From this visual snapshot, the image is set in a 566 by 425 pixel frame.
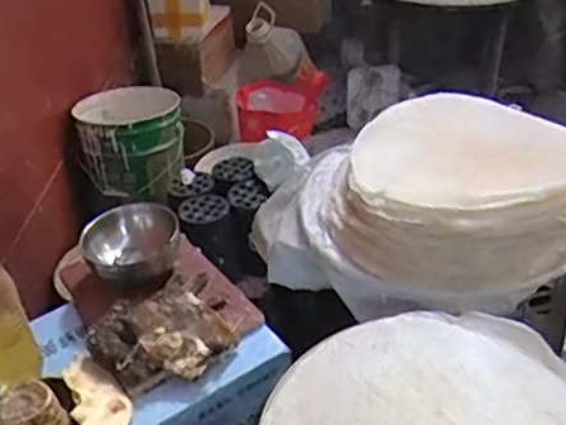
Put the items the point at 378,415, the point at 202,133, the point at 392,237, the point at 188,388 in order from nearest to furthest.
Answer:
the point at 378,415, the point at 188,388, the point at 392,237, the point at 202,133

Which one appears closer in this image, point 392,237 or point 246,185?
point 392,237

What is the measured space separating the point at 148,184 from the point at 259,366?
4.001 ft

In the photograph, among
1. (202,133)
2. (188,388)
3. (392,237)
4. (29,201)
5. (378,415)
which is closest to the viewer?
(378,415)

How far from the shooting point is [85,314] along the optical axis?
3.476ft

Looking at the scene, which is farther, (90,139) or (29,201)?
(90,139)

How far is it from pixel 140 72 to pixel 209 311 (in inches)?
79.74

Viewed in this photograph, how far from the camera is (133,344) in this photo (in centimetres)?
92.7

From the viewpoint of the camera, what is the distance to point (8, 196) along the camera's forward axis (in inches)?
65.72

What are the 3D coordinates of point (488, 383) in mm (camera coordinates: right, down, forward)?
(238, 198, 826)

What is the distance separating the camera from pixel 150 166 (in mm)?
2057

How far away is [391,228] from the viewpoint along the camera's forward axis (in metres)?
1.015

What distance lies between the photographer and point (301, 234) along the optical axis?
1182 millimetres

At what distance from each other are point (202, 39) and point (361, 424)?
233.3 centimetres

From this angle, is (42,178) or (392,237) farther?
(42,178)

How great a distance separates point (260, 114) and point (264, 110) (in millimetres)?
50

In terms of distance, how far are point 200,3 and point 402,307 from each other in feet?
7.010

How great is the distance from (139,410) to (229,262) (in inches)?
22.78

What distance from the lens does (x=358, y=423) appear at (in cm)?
78.8

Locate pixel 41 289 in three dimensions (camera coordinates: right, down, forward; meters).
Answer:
(-0.593, 0.187, 1.726)

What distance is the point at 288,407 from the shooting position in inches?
32.22

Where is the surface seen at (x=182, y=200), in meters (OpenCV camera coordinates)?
(-0.210, -0.025, 1.480)

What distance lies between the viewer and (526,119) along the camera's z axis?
47.75 inches
